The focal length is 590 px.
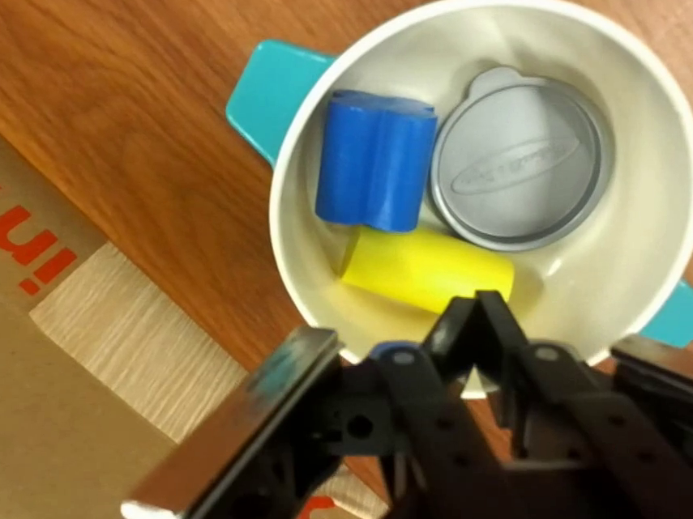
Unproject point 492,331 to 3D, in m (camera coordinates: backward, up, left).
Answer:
(-0.140, -0.017, -0.035)

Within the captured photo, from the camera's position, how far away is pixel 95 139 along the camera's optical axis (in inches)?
9.40

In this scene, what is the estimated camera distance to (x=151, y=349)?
274mm

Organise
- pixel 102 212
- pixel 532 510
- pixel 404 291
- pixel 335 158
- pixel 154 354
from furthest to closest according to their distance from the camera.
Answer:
pixel 154 354, pixel 102 212, pixel 404 291, pixel 335 158, pixel 532 510

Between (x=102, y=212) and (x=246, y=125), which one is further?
(x=102, y=212)

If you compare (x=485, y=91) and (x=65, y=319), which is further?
(x=65, y=319)

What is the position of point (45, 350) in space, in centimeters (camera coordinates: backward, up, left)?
(-23.8, -3.6, 11.8)

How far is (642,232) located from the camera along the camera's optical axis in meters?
0.193

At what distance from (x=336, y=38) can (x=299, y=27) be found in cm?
1.4

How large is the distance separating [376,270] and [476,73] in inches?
3.07

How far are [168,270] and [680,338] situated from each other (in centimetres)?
21.9

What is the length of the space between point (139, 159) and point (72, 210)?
0.212 ft

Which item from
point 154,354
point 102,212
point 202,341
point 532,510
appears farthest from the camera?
point 202,341

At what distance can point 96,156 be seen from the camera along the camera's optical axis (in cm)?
24.1

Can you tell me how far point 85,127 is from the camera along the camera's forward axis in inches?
9.34

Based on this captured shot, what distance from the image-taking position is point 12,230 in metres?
0.256

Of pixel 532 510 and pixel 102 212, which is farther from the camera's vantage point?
pixel 102 212

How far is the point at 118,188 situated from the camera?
24.6 cm

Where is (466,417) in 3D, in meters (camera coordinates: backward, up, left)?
(-0.098, -0.026, -0.020)

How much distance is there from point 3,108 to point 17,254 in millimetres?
58

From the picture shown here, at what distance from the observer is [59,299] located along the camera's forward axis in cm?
25.4

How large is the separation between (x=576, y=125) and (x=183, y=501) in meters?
0.186

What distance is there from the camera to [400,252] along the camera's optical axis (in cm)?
21.3
